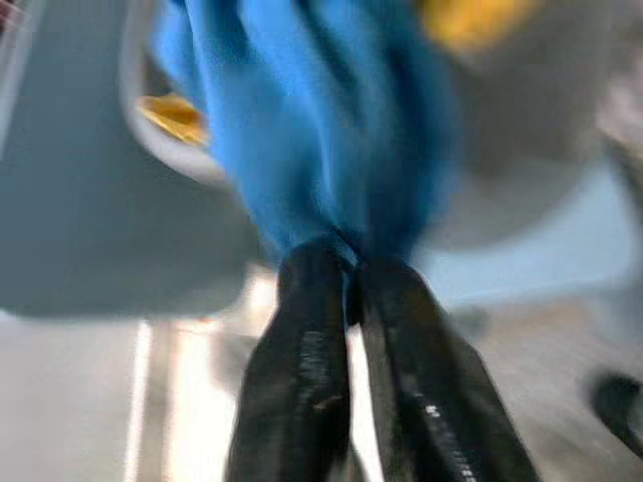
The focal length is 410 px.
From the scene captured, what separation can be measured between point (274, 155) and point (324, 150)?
1.5 centimetres

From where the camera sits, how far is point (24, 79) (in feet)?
0.940

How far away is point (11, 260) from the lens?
0.260 metres

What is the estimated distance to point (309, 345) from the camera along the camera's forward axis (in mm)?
62

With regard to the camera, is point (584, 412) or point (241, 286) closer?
point (241, 286)

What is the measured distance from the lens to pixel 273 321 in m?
0.070

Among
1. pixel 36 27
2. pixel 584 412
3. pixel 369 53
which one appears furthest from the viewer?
pixel 584 412

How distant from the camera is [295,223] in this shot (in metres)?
0.102

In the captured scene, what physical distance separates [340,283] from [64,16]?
1.200ft

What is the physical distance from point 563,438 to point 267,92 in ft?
2.325

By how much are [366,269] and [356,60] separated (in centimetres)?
5.3

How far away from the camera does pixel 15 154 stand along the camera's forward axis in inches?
10.85

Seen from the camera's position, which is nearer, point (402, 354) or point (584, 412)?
point (402, 354)

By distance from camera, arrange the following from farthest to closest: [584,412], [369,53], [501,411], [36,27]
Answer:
[584,412]
[36,27]
[369,53]
[501,411]

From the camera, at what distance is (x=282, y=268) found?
3.42 inches

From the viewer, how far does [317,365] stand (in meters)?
0.060

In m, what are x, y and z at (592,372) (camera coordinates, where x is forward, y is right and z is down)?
(0.604, 0.409, 0.202)

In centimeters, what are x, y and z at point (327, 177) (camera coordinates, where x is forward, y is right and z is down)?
(9.7, 0.1, -1.5)

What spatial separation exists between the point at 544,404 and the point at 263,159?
2.275 feet

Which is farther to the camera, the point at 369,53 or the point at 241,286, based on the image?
the point at 241,286

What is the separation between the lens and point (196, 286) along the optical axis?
0.353 meters

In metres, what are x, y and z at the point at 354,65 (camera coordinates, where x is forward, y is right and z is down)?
(0.099, 0.008, -0.043)
